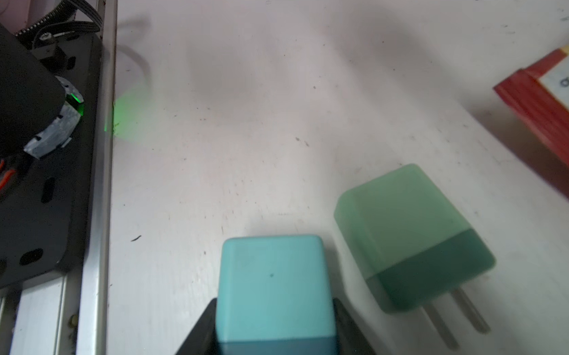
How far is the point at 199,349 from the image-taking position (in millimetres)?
66

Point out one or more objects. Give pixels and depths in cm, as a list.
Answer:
- green plug (410, 239): 8.4 cm
- blue cube plug (273, 289): 8.0 cm

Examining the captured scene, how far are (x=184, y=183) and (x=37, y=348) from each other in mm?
92

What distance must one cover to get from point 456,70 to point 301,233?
15.2cm

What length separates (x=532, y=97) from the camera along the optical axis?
0.101m

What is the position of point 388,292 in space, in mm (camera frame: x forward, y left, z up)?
(81, -36, -38)

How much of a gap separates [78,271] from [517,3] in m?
0.351

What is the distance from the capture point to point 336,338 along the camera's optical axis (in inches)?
2.93

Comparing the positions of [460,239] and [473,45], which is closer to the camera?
[460,239]

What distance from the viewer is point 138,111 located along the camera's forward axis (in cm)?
16.1

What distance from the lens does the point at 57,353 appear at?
9.5 cm

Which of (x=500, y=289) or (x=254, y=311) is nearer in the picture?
(x=254, y=311)

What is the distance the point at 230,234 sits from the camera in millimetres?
117

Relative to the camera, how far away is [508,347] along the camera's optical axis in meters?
0.092

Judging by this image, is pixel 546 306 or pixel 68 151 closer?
pixel 546 306

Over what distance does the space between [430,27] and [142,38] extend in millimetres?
243

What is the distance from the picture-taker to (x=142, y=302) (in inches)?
4.12

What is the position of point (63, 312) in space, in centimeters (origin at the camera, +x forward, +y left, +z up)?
(10.3, 10.4, -5.9)
